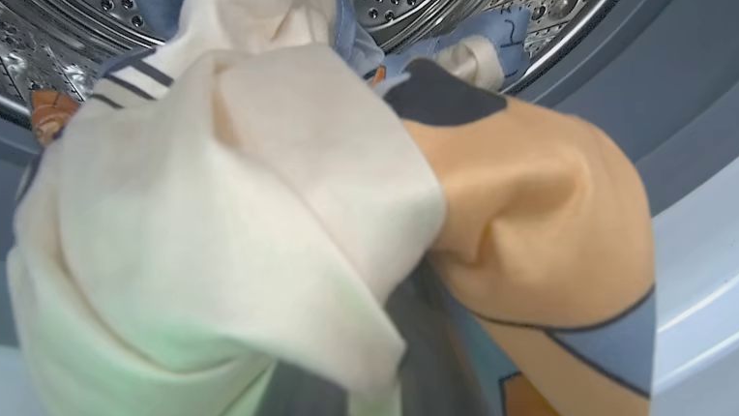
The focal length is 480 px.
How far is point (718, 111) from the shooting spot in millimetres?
119

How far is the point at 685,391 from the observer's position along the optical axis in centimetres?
18.6

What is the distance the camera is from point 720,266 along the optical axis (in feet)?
0.527

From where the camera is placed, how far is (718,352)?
174mm

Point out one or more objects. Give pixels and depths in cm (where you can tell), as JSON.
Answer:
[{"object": "clothes", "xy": [232, 220]}, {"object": "blue-grey rubber gasket", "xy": [737, 6], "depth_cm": 12.4}]
